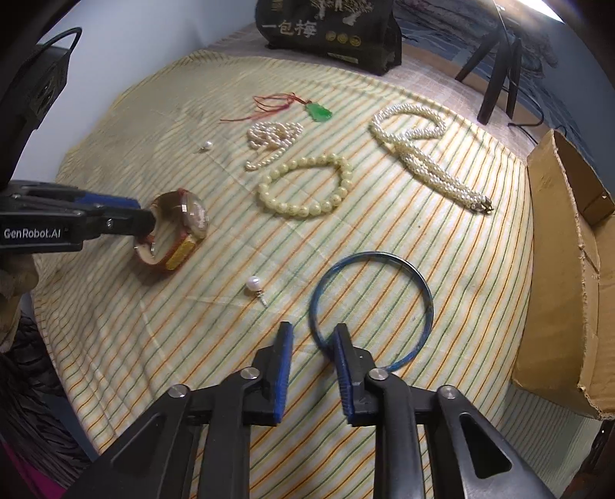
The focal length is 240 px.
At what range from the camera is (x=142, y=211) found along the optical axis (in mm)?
130

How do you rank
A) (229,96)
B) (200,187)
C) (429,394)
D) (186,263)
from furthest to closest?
(229,96) → (200,187) → (186,263) → (429,394)

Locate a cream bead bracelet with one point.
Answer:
[305,186]

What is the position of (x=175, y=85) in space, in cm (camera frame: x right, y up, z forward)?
(-20.6, 28.0, 23.9)

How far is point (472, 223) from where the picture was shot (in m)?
0.144

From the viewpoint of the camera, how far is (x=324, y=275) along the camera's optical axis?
13.7 cm

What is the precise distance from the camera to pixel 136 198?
0.169 meters

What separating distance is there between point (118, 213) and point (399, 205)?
0.614 ft

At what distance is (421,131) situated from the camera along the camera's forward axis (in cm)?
17.5

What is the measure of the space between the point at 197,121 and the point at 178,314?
19.7 cm

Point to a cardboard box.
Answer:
[557,249]

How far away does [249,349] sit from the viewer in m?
0.125

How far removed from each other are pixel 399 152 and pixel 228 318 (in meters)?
0.177

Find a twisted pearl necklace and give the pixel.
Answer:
(419, 156)

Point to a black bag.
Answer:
[331,31]

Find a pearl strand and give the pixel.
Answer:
[272,134]

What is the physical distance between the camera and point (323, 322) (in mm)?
129

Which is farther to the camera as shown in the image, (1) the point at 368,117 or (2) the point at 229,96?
(2) the point at 229,96

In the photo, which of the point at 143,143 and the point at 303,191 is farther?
the point at 143,143

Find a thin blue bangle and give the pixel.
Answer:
(368,253)

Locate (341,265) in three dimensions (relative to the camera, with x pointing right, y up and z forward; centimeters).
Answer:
(1.9, 0.1, 13.8)

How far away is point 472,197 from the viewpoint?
147mm

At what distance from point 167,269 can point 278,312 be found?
0.082m
